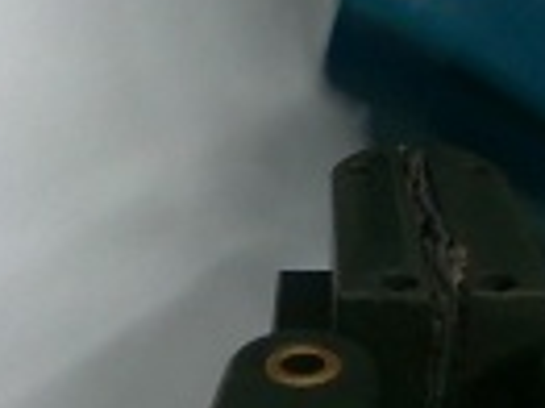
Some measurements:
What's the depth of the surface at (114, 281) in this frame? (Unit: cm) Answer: 15.5 centimeters
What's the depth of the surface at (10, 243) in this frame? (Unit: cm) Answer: 15.7 centimeters
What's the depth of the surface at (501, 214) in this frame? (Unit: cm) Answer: 8.5 centimeters
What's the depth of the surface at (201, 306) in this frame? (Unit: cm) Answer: 15.3 centimeters
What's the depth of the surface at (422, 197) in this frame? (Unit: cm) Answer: 8.9 centimeters
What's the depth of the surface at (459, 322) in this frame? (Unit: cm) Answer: 7.6 centimeters
